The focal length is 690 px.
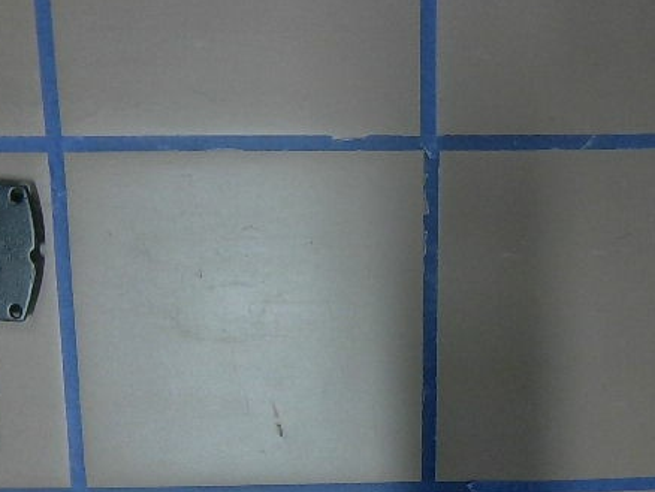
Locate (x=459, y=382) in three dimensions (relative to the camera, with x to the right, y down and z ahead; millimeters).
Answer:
(90, 93, 467)

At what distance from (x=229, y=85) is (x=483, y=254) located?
0.197m

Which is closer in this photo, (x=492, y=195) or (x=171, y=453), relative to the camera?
(x=492, y=195)

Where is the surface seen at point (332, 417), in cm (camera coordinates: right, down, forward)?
(0.4, 11.8, 47.6)

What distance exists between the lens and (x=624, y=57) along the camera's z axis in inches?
17.03

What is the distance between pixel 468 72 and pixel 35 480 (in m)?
0.402

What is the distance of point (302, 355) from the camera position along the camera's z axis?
0.471 metres

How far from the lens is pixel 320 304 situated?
1.527 feet

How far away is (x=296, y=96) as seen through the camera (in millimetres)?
448

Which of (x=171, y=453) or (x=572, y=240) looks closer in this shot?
(x=572, y=240)

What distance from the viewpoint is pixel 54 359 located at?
0.480 meters

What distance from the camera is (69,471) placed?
0.491m

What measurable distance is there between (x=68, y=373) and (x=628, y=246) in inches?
15.18

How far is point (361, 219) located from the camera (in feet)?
1.497

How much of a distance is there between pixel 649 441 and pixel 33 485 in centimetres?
42.9

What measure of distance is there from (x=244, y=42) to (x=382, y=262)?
0.165 metres

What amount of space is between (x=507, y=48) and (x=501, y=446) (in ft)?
0.879

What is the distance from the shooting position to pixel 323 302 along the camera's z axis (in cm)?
46.5

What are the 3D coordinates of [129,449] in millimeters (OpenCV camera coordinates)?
(-135, 140, 487)

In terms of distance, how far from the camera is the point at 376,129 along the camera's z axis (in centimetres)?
44.8

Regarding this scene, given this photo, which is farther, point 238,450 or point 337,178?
point 238,450
